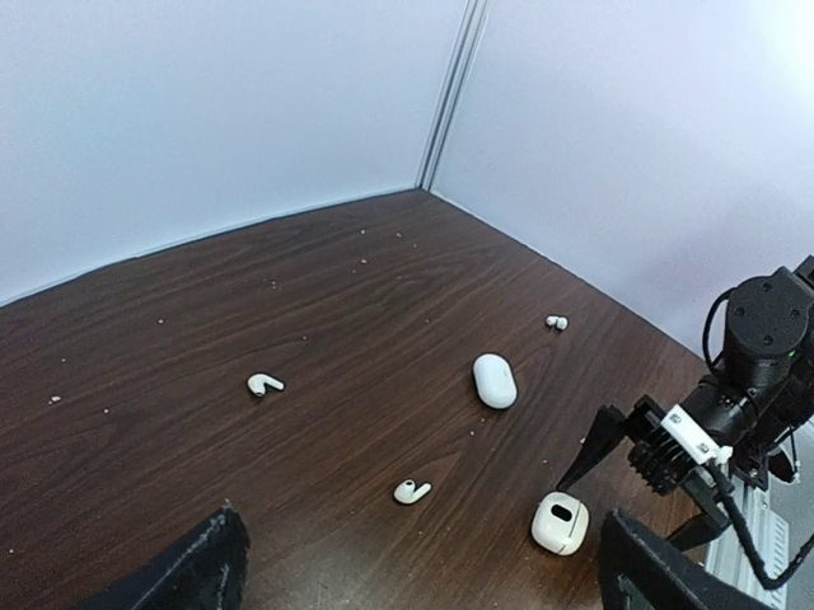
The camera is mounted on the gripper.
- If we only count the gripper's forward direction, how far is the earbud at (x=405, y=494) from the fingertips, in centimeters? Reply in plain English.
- Close to 16.1 cm.
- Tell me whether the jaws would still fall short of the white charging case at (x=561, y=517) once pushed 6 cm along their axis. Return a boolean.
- true
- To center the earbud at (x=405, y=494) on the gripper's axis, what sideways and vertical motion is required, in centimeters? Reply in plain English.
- Move 1.3 cm left and 16.2 cm down.
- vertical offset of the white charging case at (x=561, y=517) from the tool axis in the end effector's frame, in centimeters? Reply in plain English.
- You'd move 18.2 cm down.
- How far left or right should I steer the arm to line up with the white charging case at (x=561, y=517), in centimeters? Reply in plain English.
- Looks like 11.1 cm right.
